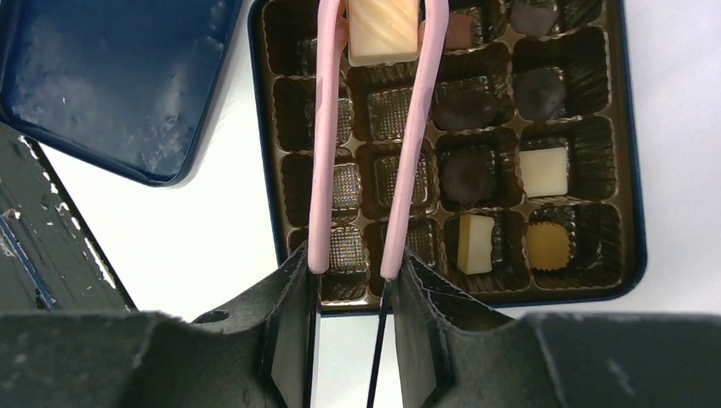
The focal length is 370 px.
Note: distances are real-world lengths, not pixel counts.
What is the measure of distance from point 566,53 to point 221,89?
0.22m

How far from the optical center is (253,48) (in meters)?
0.20

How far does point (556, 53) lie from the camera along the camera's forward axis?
7.44 inches

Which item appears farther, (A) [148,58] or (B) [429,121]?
(A) [148,58]

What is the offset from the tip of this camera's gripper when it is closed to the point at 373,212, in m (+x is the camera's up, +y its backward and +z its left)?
(0.013, -0.057, -0.010)

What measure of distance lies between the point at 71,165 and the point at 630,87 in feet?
1.24

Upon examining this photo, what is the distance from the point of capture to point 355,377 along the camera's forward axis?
0.858ft

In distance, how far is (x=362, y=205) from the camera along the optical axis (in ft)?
0.67

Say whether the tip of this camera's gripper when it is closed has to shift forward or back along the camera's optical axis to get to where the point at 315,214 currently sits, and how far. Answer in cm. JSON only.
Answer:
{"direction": "back", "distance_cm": 3.7}

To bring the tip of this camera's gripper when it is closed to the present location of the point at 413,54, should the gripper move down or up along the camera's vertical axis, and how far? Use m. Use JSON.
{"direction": "up", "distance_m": 0.068}

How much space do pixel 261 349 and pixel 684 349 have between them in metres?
0.06

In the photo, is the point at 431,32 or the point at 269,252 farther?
the point at 269,252

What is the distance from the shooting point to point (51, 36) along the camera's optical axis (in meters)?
0.28

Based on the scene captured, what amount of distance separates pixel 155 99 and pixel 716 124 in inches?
14.44

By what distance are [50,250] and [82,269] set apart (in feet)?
0.11

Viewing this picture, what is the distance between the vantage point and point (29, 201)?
300mm

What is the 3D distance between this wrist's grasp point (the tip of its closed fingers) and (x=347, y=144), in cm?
7.1

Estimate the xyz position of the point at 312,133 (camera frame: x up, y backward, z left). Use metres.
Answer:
(0.044, -0.223, 0.028)

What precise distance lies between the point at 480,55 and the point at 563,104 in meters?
0.05

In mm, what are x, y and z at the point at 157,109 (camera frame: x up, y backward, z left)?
(72, -273, 150)

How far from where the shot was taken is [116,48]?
0.28 m

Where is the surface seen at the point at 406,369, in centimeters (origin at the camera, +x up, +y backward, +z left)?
(-4.8, -10.6, -1.4)

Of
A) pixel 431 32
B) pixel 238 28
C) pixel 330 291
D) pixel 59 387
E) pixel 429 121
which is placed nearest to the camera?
pixel 59 387

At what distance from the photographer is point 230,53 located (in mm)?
261

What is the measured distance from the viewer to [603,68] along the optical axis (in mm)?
175

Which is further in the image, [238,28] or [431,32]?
[238,28]

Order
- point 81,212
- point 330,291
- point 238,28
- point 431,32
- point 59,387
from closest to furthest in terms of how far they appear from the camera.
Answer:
point 59,387 < point 431,32 < point 330,291 < point 238,28 < point 81,212
